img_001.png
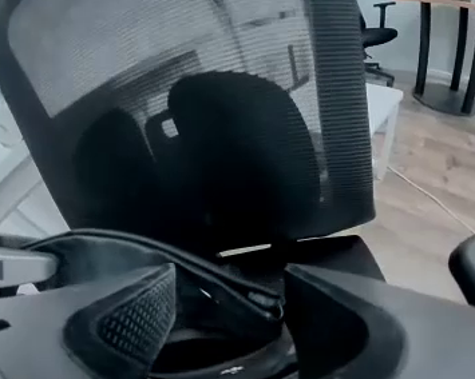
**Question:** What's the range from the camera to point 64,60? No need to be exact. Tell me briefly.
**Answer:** I'd estimate 7 in.

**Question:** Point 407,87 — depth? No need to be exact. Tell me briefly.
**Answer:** I'd say 54 in.

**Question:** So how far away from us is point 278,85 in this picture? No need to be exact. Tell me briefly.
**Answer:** Somewhere near 8 in.

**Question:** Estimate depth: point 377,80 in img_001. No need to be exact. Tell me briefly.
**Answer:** Approximately 59 in.

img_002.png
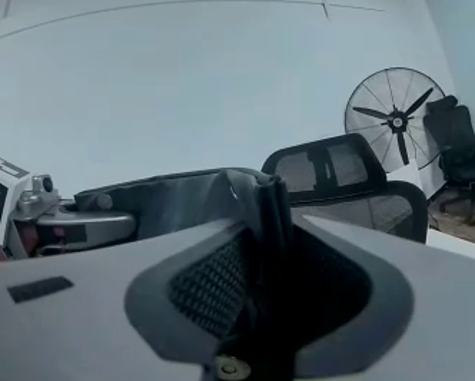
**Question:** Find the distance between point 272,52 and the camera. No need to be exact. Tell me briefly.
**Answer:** That's 50 in.

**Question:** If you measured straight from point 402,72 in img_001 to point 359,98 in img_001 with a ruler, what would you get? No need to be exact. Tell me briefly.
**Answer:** 92 in

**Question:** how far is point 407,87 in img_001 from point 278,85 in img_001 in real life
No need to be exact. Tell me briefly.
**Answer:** It comes to 80 in.

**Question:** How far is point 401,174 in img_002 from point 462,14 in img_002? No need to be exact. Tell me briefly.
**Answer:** Somewhere around 81 in.

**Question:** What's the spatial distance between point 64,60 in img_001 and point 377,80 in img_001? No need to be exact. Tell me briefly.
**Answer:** Somewhere around 86 in.

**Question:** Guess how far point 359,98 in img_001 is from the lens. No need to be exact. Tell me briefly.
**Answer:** That's 7 in.

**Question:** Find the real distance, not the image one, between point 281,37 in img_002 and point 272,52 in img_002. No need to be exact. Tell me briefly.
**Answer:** My estimate is 6 in.

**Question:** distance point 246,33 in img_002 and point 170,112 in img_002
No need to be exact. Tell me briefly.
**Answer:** It's about 29 in.

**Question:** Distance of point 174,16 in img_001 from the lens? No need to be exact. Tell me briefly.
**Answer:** Point 174,16 in img_001 sits about 7 in away.

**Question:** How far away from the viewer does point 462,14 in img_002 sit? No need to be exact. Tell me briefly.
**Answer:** Somewhere near 38 in.

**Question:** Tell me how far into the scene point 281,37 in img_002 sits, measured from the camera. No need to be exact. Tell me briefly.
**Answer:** Estimated at 49 in.

